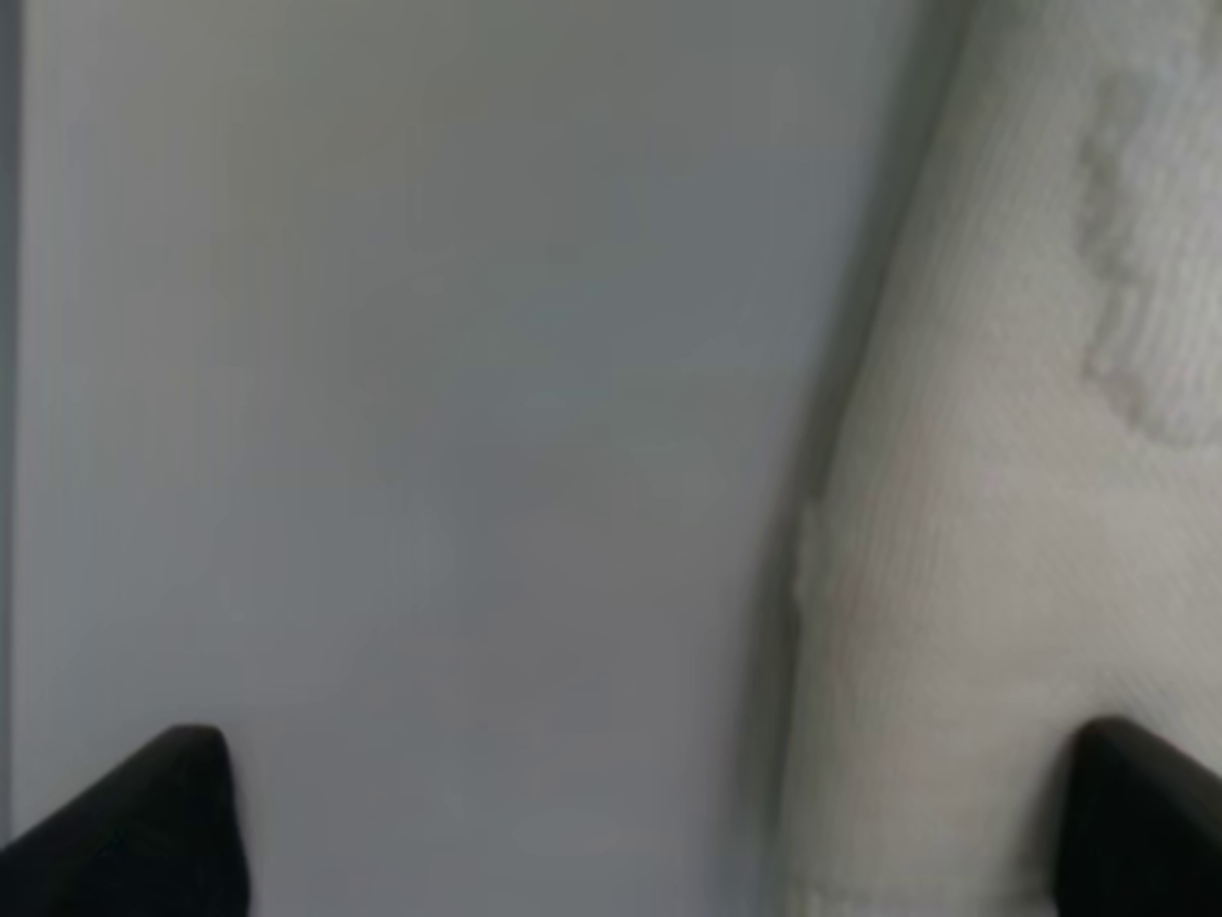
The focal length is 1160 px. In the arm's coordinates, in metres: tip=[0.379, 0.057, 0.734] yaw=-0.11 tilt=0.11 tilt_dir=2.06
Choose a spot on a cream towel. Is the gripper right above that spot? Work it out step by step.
Cream towel: pixel (1012, 581)
Going straight down, the gripper lands at: (639, 752)
Error right in the image ≈ 0.034 m
Error up in the image ≈ 0.023 m
Image right, in the arm's axes = (cos(yaw), sin(yaw)) = (cos(-0.11), sin(-0.11)) = (0.994, -0.110)
Image up, in the arm's axes = (-sin(yaw), cos(yaw)) = (0.110, 0.994)
Move = error right * image right + error up * image up = 0.034 * (0.994, -0.110) + 0.023 * (0.110, 0.994) = (0.036, 0.019) m
Target = tip + move = (0.379, 0.057) + (0.036, 0.019) = (0.415, 0.076) m
Distance to move = sqrt(0.036^2 + 0.019^2) = 0.041 m
Lined up (within 0.02 m)? 0.041 >= 0.02, so no
